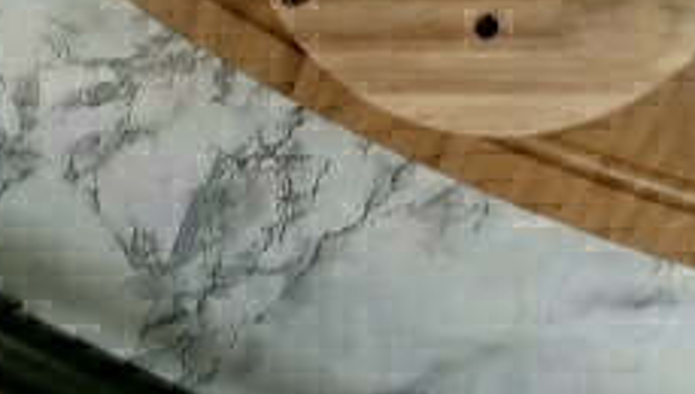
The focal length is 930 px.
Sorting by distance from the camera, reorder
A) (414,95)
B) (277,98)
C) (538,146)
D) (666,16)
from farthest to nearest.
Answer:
(277,98), (538,146), (414,95), (666,16)

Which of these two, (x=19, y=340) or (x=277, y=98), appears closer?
(x=19, y=340)

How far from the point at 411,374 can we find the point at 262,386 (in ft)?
0.181

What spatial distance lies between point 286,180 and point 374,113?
0.153ft

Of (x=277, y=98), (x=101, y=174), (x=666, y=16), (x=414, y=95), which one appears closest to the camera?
(x=666, y=16)

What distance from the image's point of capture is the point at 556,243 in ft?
0.997

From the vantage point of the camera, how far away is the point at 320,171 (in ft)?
1.032

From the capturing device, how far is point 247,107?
0.313 meters

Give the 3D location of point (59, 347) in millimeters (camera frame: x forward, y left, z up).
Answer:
(260, 79, -41)

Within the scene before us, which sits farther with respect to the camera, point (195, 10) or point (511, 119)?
point (195, 10)

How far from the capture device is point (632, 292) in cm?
30.3

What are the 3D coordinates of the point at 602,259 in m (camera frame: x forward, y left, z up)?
(0.302, -0.082, -0.020)

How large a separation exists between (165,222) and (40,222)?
4.8 centimetres

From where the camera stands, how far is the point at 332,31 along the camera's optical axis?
246 millimetres

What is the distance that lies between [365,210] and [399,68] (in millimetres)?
79

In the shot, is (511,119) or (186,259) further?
(186,259)

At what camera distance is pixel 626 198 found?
0.276 m

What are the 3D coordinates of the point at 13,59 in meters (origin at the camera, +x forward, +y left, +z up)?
(0.327, 0.116, 0.048)

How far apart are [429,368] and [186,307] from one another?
0.294 feet

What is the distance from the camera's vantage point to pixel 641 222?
10.91 inches

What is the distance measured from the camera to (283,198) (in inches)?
12.59

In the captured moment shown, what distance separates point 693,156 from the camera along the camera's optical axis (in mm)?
268

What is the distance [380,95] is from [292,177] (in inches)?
2.90
